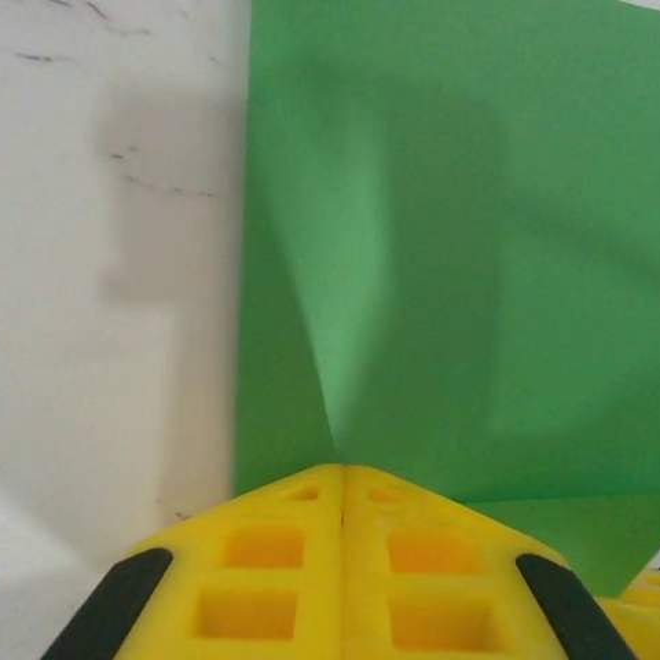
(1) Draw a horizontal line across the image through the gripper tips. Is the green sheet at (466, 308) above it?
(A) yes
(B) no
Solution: A
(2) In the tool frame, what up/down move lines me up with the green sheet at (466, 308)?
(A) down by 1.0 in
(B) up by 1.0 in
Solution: B
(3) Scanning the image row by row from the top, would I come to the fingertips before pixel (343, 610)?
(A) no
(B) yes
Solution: B
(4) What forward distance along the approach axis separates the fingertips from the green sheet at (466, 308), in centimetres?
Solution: 2.2 cm
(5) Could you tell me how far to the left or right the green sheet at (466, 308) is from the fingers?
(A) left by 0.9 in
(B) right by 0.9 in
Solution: B
